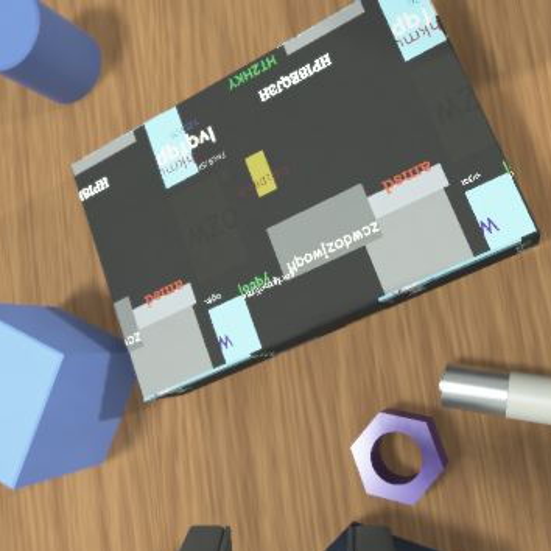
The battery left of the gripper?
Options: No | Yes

No

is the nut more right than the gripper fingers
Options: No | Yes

Yes

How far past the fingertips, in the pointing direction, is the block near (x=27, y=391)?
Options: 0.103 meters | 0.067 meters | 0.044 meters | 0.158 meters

0.067 meters

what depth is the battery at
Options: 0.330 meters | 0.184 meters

0.184 meters

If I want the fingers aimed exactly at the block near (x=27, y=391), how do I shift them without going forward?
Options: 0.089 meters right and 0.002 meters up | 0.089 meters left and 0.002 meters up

0.089 meters left and 0.002 meters up

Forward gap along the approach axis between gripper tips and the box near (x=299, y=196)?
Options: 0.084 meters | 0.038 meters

0.084 meters

